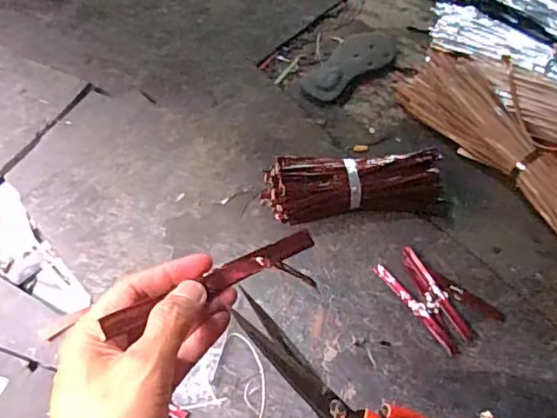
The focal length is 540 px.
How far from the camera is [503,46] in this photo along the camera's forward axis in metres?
0.982

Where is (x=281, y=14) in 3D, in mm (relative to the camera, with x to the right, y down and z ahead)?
(8, -374, 1087)

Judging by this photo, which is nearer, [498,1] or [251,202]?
[251,202]

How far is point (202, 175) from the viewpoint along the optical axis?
82.5 centimetres

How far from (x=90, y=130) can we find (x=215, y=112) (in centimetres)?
19.3

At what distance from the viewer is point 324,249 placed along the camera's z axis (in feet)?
2.480

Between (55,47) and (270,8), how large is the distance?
0.402m

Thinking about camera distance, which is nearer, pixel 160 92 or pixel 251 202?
pixel 251 202

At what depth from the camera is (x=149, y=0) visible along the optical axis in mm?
1100

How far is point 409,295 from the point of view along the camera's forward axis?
710 millimetres

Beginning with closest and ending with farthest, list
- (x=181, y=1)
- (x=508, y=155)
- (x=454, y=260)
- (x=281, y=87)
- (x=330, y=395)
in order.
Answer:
(x=330, y=395), (x=454, y=260), (x=508, y=155), (x=281, y=87), (x=181, y=1)

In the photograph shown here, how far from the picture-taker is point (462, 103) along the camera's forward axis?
89.6cm

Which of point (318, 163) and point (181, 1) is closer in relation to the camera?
point (318, 163)

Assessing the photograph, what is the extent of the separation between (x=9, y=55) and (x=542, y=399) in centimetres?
97.6

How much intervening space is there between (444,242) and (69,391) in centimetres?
58.4

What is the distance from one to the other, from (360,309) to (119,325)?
1.492 ft

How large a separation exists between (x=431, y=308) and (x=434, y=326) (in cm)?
2.5

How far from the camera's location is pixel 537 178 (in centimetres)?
82.4

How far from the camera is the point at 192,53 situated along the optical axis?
1.006 m

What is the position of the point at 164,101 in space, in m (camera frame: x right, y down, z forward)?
(-0.183, -0.173, 0.915)

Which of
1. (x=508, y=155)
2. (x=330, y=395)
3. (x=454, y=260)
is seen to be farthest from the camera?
(x=508, y=155)

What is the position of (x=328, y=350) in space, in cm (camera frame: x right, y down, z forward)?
(6.3, 17.9, 67.0)

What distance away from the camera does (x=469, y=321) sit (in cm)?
68.8
